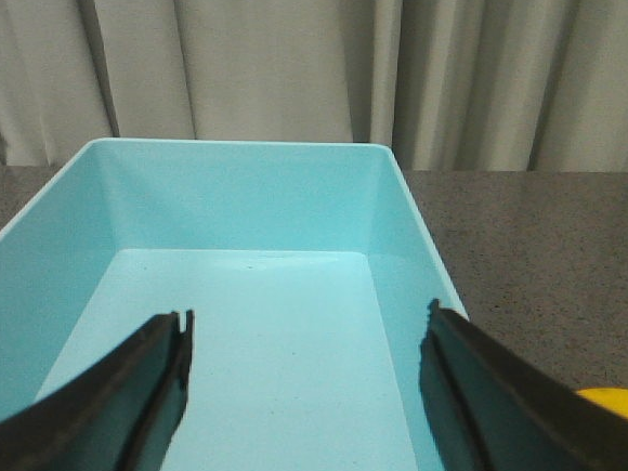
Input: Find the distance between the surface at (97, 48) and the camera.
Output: 56.8 centimetres.
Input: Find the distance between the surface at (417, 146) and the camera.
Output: 65.3 centimetres.
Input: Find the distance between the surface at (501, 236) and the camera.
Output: 52.8 centimetres.
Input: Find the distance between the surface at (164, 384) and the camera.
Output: 10.1 centimetres.
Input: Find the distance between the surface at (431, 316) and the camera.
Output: 11.4 centimetres.
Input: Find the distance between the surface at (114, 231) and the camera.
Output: 45.5 centimetres.
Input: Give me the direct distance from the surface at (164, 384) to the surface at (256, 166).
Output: 34.6 centimetres.
